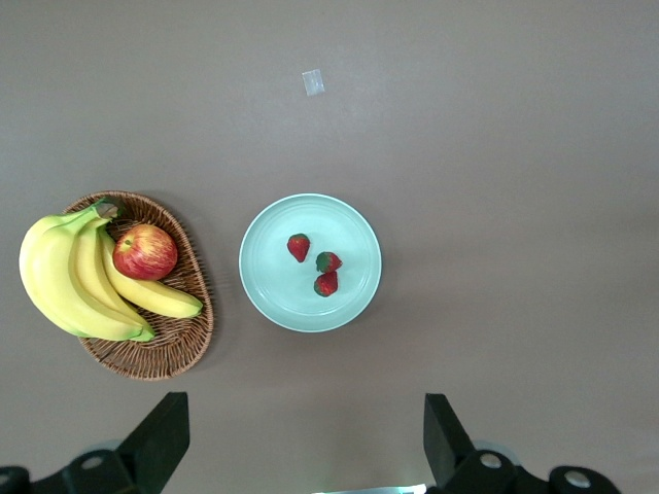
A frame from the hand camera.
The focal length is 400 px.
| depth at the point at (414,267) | 57.8 centimetres. |
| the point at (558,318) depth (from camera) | 59.0 centimetres. |
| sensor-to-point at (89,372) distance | 62.2 centimetres. |
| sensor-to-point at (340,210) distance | 55.1 centimetres. |
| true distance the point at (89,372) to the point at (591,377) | 78.1 centimetres. |
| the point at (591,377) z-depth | 60.8 centimetres. |
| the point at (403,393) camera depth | 62.0 centimetres. |
